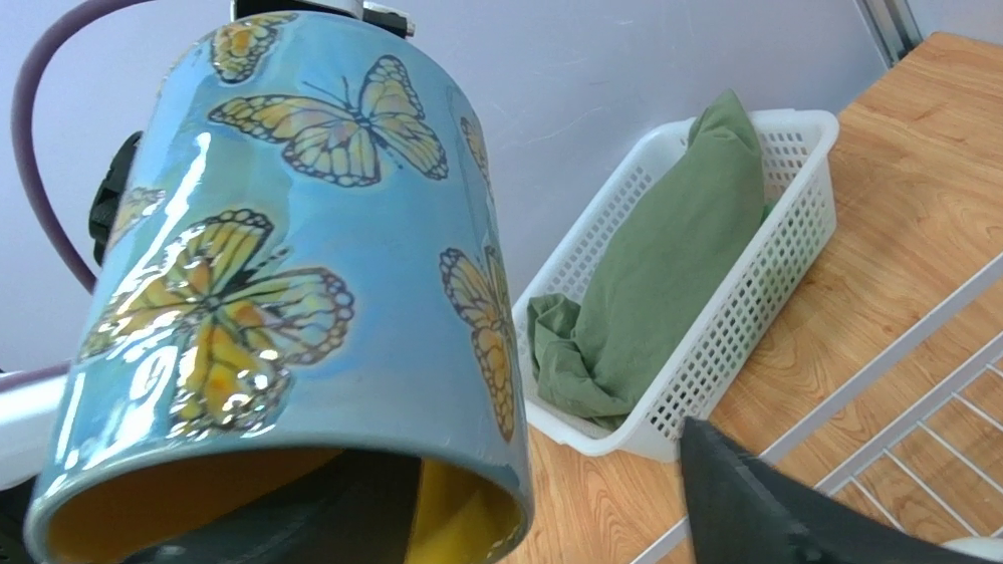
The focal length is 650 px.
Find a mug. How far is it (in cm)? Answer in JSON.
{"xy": [300, 334], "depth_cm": 9.6}
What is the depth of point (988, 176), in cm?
52.0
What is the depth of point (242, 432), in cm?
8.8
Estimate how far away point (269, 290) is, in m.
0.10
